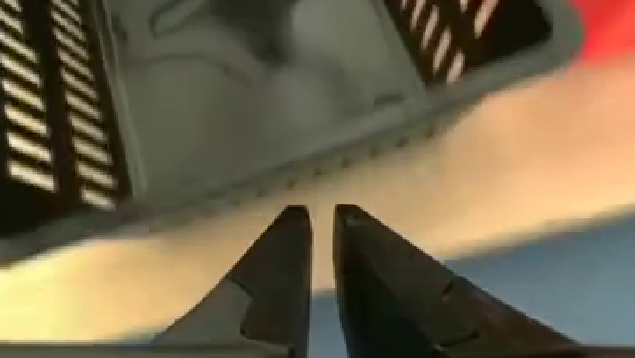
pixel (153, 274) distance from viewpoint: 15 centimeters
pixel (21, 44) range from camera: 13 centimeters
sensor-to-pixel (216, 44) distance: 17 centimeters
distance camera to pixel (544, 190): 14 centimeters
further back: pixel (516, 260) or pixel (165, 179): Pixel (516, 260)
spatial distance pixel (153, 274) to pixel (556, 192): 10 centimeters
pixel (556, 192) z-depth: 14 centimeters
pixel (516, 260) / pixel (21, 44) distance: 15 centimeters
